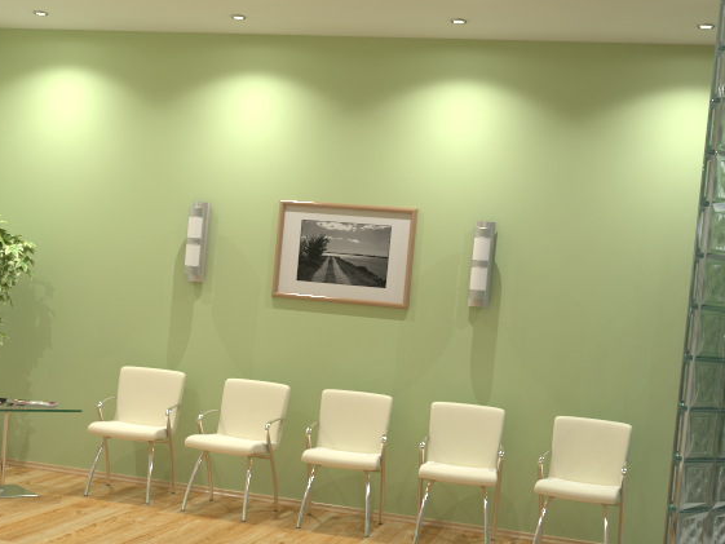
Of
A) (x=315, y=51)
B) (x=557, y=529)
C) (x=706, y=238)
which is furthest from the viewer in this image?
(x=315, y=51)

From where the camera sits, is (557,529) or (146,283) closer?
(557,529)

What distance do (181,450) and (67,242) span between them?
181 cm

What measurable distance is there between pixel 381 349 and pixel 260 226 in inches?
49.3

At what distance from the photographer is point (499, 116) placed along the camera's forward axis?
792cm

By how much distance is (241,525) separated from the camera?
726 cm

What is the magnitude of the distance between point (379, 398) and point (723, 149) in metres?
3.78

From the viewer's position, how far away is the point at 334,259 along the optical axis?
813 cm

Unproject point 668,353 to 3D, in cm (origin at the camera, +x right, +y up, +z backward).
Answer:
(199, -54, -760)

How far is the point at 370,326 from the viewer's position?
805 cm

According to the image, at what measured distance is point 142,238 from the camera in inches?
333

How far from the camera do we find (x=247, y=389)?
802 cm

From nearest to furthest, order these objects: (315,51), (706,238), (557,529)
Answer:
(706,238)
(557,529)
(315,51)

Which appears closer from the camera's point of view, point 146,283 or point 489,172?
point 489,172

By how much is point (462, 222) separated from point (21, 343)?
3487 mm

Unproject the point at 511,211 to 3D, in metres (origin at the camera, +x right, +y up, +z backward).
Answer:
(1.00, 0.41, -7.87)

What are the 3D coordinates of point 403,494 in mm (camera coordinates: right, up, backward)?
(288, -1549, -7939)

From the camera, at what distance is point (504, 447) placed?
7.80 m

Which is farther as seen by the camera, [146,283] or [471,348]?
[146,283]

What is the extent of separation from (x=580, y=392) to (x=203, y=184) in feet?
10.0

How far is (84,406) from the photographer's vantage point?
851 centimetres

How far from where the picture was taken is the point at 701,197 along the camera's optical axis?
4.58 meters

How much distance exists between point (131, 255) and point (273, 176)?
1237mm
